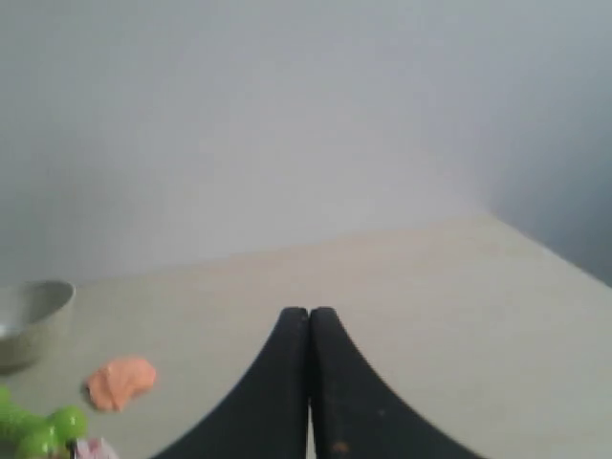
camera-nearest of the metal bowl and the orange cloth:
The orange cloth
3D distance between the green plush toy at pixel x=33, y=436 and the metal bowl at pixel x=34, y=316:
234 millimetres
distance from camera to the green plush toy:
380 millimetres
